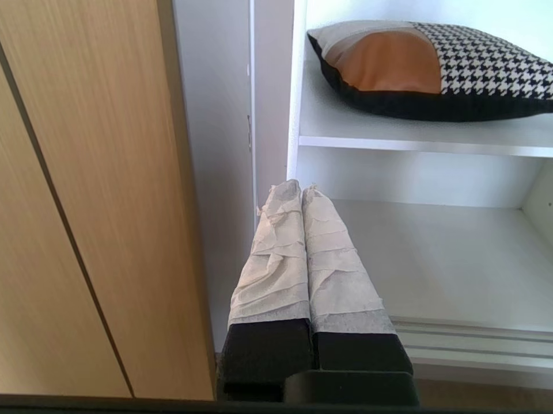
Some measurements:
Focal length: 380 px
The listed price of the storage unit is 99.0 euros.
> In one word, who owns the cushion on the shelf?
The owner cannot be determined from the photograph.
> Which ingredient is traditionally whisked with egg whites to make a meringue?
Sugar
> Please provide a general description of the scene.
The photograph shows a white shelving unit on the right, with a patterned cushion resting on its upper shelf and an empty space below. A light wooden panel stands on the left, beside a narrow white surface. A gripper with tape-wrapped ends extends from the bottom of the view towards the shelves.
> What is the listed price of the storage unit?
99.0 euros
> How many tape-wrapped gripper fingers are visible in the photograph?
There are two tape-wrapped gripper fingers visible.
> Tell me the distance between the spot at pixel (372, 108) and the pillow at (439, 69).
5.0 inches
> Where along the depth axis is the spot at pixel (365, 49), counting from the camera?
25.7 inches
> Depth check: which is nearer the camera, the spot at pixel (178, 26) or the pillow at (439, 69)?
the spot at pixel (178, 26)
